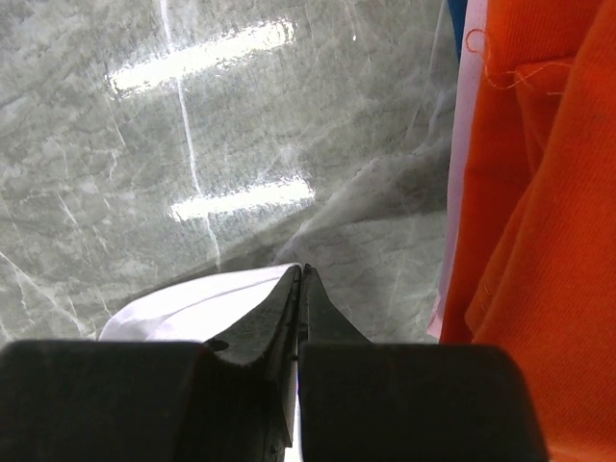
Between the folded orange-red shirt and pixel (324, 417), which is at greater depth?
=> The folded orange-red shirt.
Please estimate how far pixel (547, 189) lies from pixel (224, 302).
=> 17.4 centimeters.
